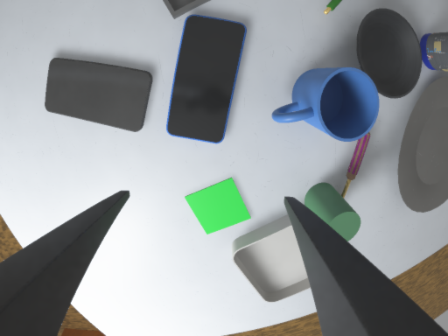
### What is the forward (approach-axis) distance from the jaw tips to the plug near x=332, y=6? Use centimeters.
16 cm

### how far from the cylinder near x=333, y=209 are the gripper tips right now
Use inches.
8 in

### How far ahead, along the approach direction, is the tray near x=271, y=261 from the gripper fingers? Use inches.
7 in

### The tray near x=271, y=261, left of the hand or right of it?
right

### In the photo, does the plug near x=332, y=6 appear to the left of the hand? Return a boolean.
false

